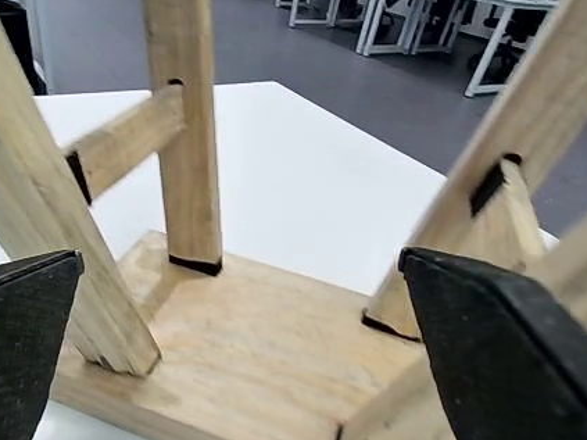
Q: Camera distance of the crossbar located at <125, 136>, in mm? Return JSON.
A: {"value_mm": 175}
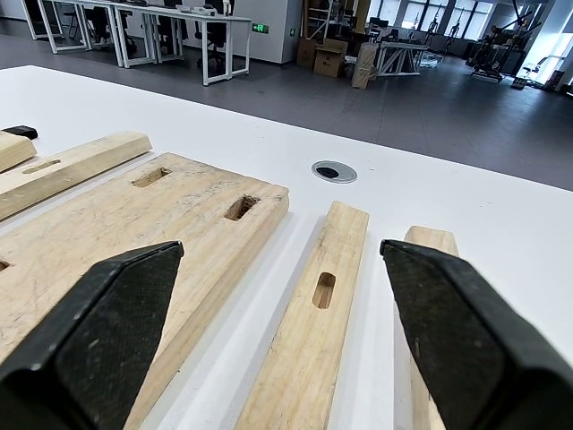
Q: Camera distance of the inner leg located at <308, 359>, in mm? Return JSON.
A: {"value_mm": 133}
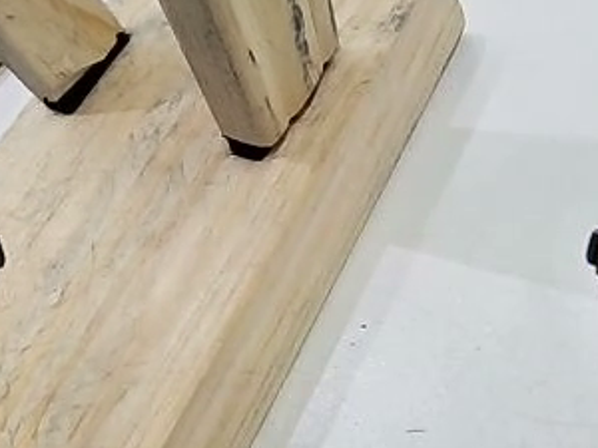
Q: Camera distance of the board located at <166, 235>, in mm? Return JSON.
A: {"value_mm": 154}
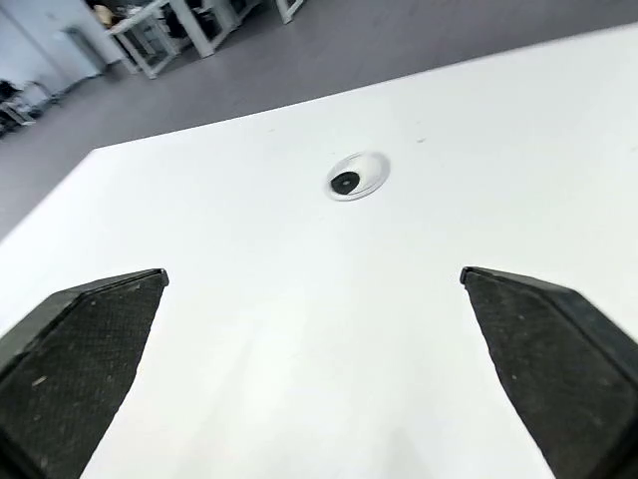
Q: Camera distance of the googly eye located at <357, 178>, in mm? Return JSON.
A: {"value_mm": 315}
